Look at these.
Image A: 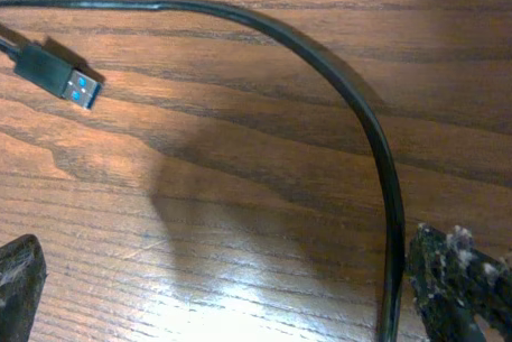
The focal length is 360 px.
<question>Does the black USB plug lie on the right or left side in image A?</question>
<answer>Left</answer>
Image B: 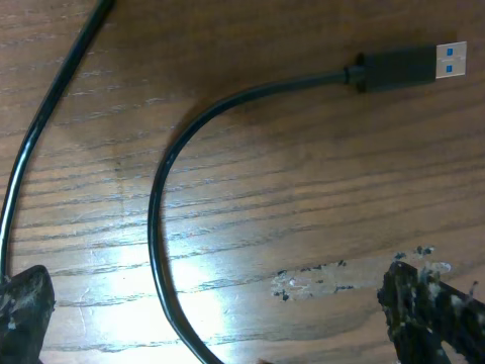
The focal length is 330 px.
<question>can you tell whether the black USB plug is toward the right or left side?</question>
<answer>Right</answer>
